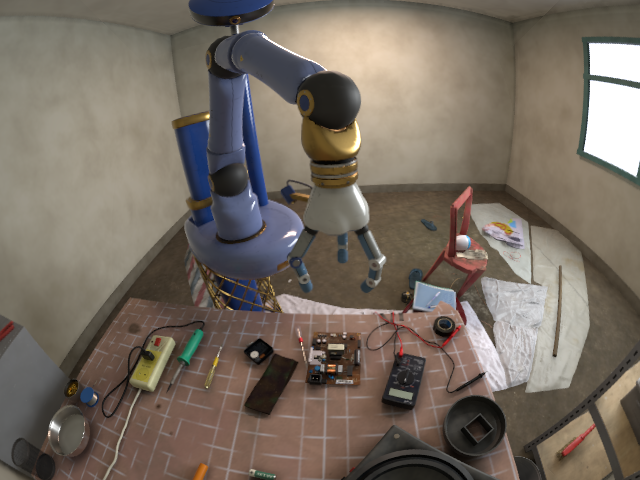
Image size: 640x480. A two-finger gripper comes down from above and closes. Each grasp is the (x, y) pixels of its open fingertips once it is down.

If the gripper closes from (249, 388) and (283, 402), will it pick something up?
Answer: Yes

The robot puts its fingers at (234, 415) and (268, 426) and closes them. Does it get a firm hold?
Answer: No

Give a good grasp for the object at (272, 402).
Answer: [[254, 378], [288, 390]]

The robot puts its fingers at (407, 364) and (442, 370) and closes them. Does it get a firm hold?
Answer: No

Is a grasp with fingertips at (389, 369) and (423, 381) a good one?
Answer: Yes

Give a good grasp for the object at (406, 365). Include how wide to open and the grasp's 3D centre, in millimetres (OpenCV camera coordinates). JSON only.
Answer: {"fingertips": [[385, 374], [424, 384]], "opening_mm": 89, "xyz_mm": [182, 300, 497]}

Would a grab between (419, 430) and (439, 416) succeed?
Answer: No

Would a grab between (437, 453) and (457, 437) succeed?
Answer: Yes

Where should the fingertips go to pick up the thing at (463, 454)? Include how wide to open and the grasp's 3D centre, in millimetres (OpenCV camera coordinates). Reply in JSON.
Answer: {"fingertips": [[443, 457], [458, 440]], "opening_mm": 47, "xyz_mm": [244, 388, 342]}

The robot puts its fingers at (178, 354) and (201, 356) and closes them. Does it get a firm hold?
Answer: Yes

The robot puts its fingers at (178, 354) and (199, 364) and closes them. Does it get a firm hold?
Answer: Yes

